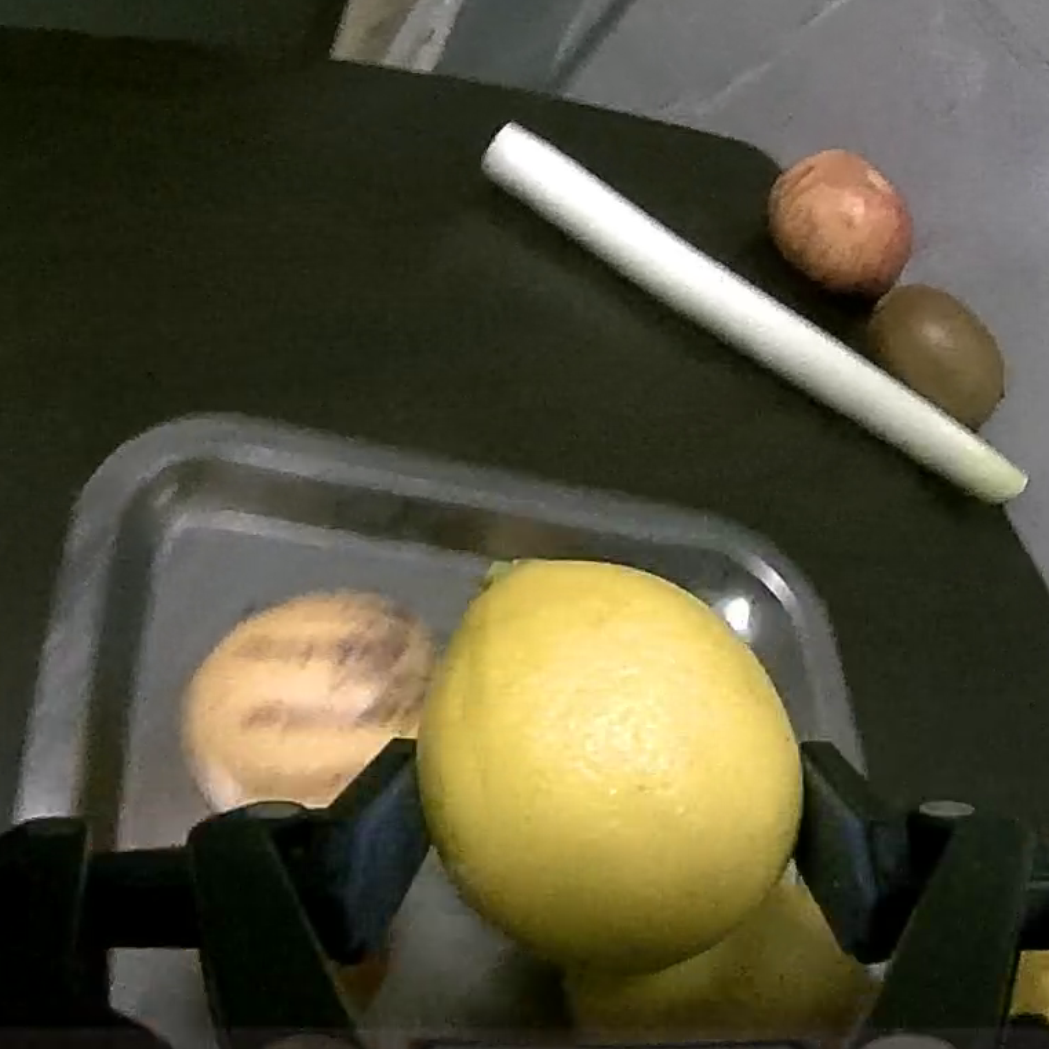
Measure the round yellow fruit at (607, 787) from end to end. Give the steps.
Real size ≈ 5.4 cm
Edge pixels: (591, 964), (629, 568)
Apparent size = √((629 − 591)² + (964 − 568)²) = 398 px
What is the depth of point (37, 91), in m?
0.299
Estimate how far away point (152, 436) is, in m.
0.230
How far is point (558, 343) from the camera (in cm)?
34.0
